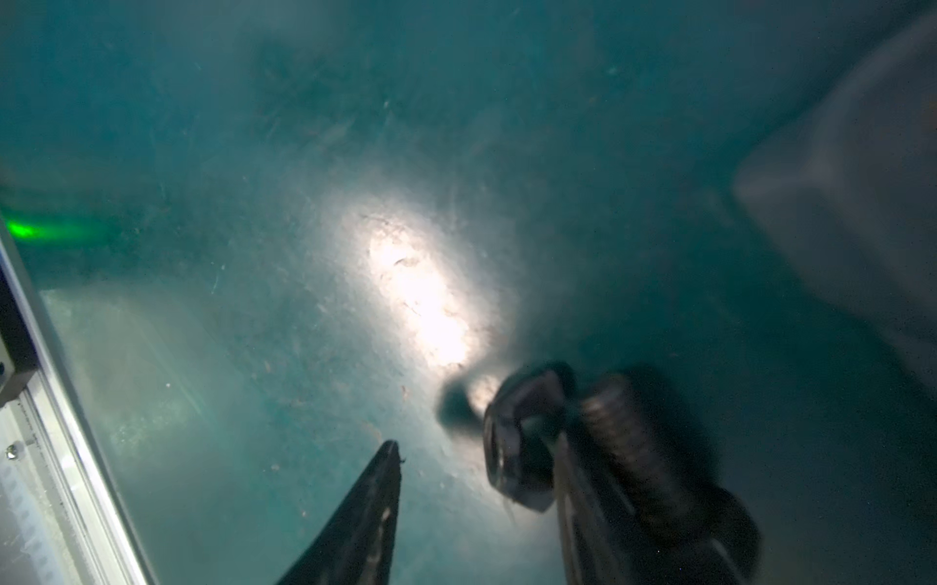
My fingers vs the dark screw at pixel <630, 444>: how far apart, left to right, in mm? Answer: I'd say 34 mm right.
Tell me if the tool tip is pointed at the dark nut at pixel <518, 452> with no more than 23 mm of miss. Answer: yep
